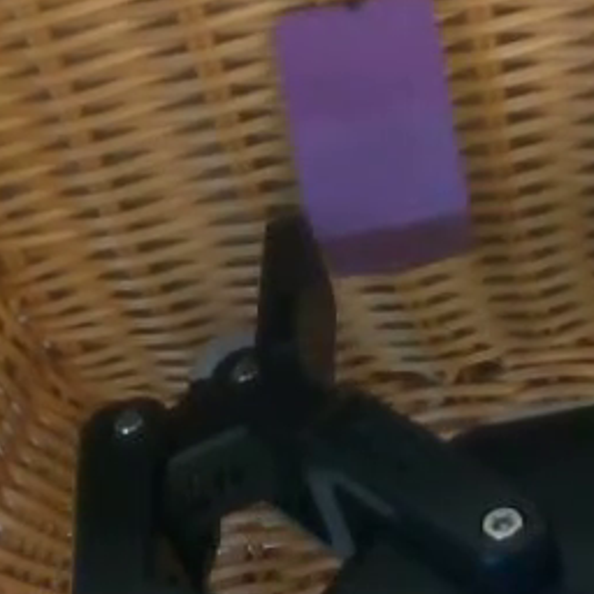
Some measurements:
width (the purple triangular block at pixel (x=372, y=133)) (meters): 0.031
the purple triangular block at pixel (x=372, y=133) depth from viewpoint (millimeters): 261
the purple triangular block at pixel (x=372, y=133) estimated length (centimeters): 5.4
